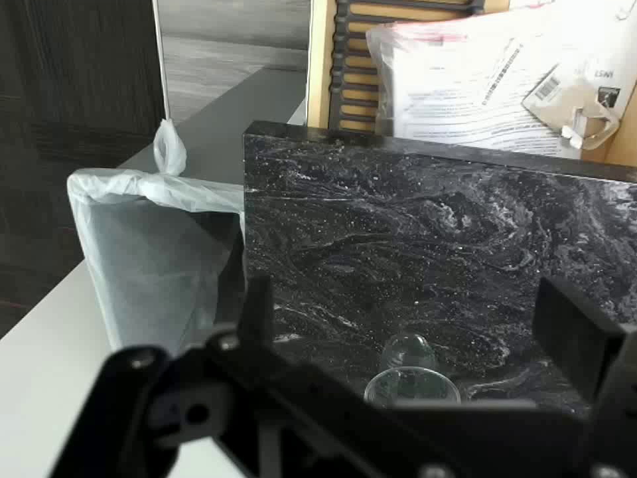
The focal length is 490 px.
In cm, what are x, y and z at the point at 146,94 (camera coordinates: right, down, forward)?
(-48.5, -40.7, 136.6)

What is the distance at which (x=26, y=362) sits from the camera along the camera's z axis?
2.320ft

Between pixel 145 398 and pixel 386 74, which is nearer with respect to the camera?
pixel 145 398

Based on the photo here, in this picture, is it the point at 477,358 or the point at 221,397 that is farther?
the point at 477,358

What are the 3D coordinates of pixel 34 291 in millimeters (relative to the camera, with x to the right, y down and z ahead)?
(-1093, 201, 1861)

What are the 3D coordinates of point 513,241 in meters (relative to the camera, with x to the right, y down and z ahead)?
(0.190, 0.003, 0.478)

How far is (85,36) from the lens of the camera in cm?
131.4

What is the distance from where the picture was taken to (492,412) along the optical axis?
0.312ft

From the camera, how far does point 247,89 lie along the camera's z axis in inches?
37.77

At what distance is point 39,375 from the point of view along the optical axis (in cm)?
69.1

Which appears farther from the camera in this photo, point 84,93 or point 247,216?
point 84,93

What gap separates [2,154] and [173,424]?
178.3 cm

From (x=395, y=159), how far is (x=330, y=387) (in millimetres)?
382

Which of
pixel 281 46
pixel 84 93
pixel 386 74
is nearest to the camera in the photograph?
pixel 386 74

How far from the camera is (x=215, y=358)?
109 mm

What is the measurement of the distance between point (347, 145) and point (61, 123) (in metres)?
1.313

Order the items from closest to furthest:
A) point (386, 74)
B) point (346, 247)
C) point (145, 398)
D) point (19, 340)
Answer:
1. point (145, 398)
2. point (386, 74)
3. point (346, 247)
4. point (19, 340)

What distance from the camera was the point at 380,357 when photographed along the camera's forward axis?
23.25 inches

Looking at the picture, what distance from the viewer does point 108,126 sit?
1.438 meters

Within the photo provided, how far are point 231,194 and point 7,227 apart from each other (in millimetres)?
1553

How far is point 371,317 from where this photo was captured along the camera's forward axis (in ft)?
1.845

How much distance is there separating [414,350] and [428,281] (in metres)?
0.102

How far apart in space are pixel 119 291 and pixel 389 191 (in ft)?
1.207
